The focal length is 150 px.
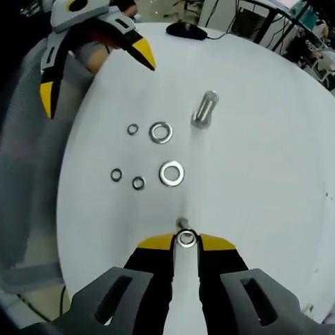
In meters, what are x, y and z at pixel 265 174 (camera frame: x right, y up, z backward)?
(0.165, -0.012, -0.211)

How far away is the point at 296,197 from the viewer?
0.665 feet

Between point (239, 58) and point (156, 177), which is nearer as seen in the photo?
point (156, 177)

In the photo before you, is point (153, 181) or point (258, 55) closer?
point (153, 181)

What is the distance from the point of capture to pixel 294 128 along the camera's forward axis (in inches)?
9.14

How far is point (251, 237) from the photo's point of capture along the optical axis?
0.19 meters

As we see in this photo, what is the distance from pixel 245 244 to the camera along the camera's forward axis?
18.9cm

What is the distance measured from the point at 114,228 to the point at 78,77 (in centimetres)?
29.5

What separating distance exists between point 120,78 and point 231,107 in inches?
8.73

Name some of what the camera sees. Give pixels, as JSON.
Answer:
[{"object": "small washer", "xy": [188, 240]}]

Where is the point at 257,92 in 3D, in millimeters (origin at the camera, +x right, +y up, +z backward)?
(190, 165, -246)

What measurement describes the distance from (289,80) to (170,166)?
0.44 meters

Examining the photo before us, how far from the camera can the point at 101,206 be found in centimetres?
20.0

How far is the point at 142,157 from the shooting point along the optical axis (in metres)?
0.21

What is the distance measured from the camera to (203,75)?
24.9 cm

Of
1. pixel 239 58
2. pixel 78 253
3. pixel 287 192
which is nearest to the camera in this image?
pixel 78 253

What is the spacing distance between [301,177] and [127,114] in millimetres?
357

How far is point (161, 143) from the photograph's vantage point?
0.715 feet
